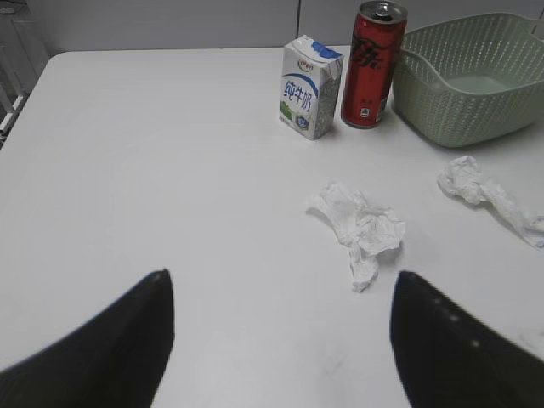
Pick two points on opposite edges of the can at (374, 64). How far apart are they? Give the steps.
Physical span ≈ 5.3 cm
Edge pixels: (349, 59), (394, 68)
Apparent span = √((394 - 349)² + (68 - 59)²) = 46 px
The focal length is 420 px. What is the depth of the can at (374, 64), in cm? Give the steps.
Depth = focal length · physical span / apparent span = 420 · 5.3 / 46 = 48.4 cm
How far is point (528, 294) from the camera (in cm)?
39.5
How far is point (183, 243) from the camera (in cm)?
42.8
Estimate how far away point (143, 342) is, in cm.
9.6
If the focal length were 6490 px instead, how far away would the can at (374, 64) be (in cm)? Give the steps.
Depth = focal length · physical span / apparent span = 6490 · 5.3 / 46 = 747.8 cm
